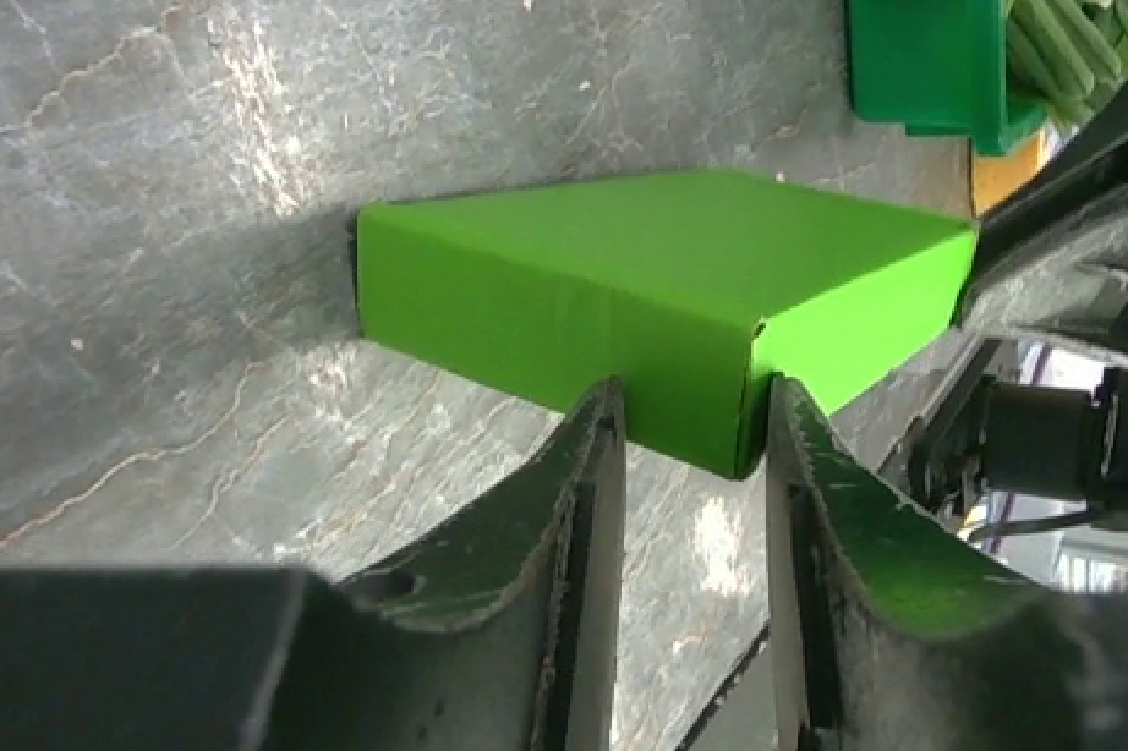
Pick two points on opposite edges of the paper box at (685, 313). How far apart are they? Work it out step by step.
Real size ≈ 10.8 cm
Edge pixels: (358, 242), (901, 360)
Size in the image = √((901 − 358)² + (360 − 242)²) = 556 px
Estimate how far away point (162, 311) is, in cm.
14.5
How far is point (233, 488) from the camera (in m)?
0.156
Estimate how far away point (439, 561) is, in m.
0.081
